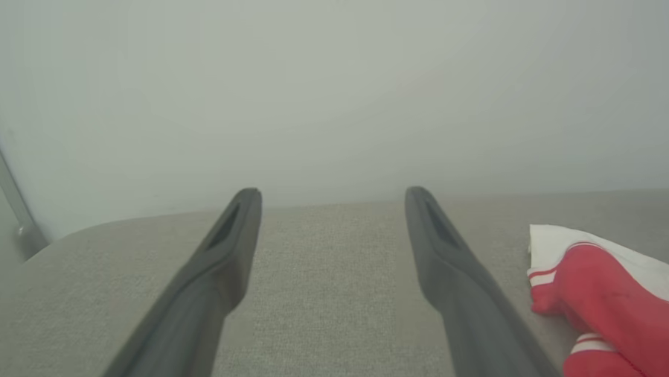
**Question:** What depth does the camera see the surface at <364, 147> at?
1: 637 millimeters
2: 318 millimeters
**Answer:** 1

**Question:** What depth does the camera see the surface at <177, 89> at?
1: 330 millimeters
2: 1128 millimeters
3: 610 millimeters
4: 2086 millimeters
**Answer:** 3

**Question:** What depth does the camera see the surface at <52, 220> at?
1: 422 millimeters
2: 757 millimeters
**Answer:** 2

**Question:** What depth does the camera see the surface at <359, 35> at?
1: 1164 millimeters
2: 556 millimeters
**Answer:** 2

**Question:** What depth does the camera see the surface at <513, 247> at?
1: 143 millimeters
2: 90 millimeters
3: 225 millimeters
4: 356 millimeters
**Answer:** 4

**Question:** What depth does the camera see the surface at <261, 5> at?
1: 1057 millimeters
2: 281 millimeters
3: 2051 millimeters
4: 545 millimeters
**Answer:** 4

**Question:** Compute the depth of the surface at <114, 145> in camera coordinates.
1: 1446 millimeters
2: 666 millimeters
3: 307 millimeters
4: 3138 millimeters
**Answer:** 2

